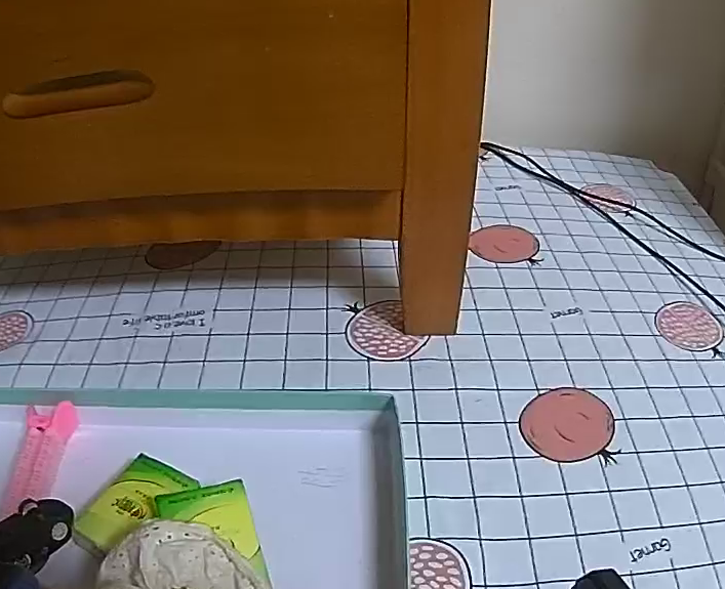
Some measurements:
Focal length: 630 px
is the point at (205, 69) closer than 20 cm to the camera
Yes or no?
No.
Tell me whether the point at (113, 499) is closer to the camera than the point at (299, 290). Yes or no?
Yes.
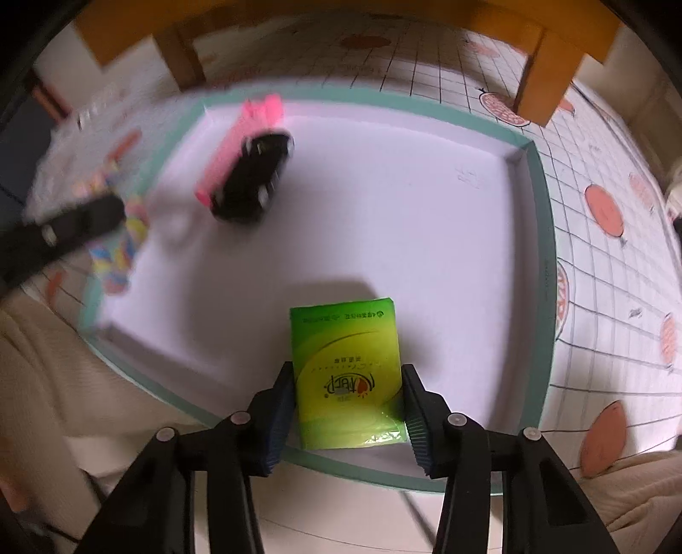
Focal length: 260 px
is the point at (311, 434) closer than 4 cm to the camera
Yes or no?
No.
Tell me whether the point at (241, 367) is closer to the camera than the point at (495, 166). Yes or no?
Yes.
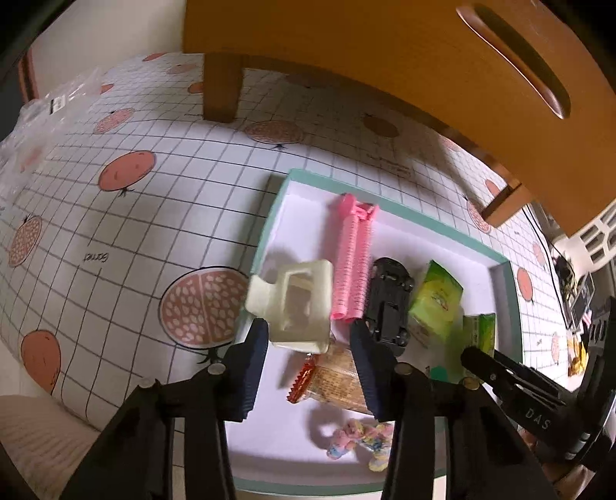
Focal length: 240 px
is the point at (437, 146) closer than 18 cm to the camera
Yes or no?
No.
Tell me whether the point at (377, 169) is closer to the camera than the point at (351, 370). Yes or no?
No.
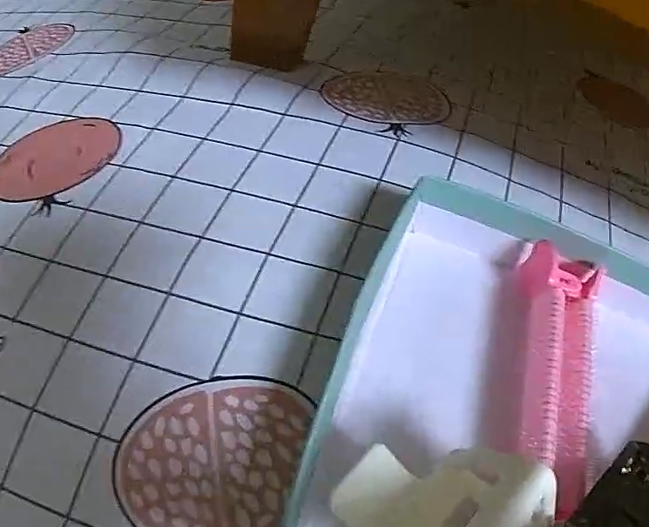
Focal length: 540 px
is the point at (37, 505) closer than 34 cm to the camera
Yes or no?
Yes.
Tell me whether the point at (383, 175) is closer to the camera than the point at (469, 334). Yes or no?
No.
